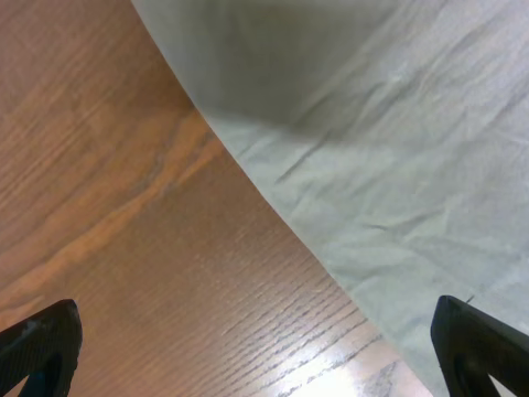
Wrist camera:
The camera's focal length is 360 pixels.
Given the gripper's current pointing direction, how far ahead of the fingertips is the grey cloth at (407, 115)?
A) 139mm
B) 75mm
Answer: A
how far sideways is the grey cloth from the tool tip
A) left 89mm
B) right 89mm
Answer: B
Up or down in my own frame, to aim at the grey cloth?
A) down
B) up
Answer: B
